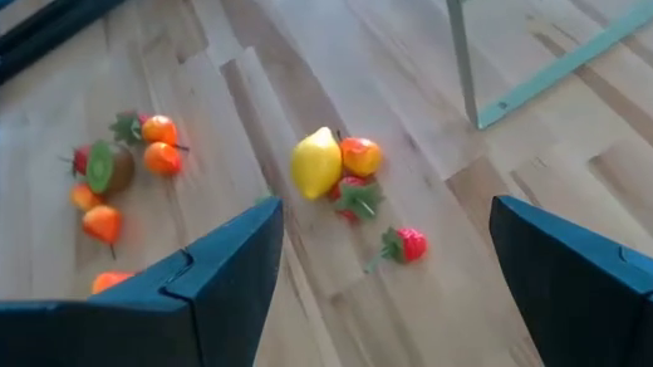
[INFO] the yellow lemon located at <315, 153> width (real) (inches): 1.8
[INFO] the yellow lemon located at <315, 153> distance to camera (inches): 12.7
